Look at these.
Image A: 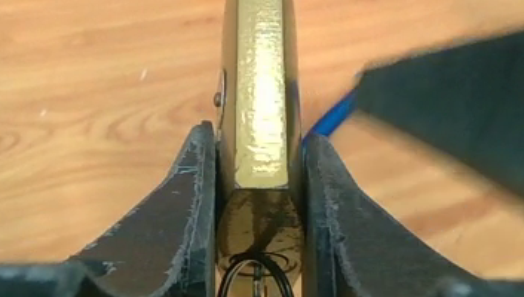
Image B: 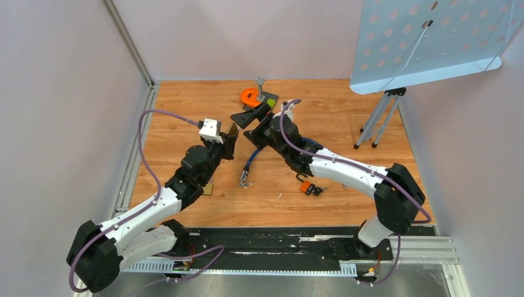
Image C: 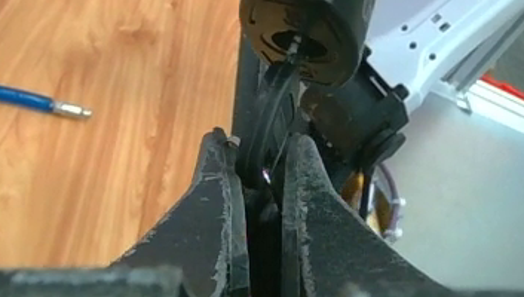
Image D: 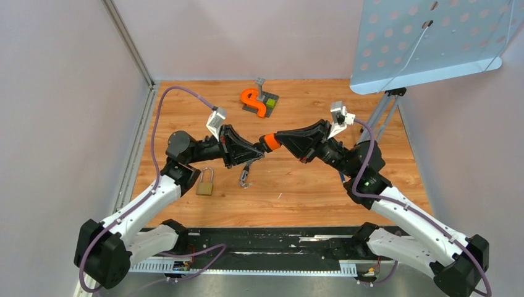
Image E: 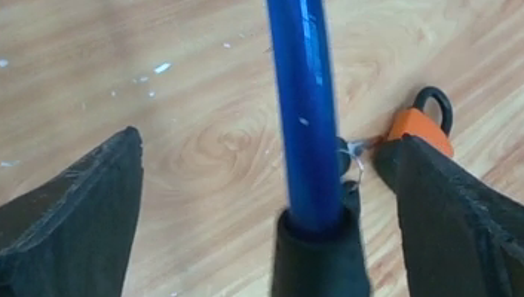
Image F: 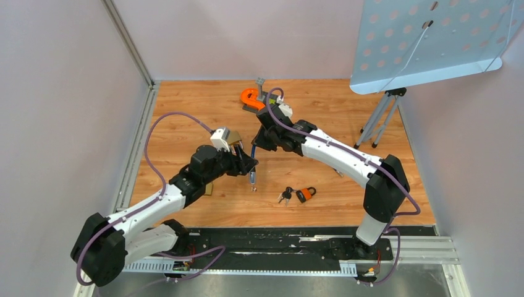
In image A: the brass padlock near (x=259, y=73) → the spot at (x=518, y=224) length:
0.337 metres
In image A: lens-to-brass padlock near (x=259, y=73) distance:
0.111 metres
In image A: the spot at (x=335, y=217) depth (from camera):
0.096 metres
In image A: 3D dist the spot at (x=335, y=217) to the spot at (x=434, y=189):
0.322 metres
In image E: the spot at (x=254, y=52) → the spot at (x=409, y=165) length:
0.200 metres
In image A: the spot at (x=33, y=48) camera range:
0.397 metres
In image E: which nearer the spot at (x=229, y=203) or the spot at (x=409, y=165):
the spot at (x=409, y=165)
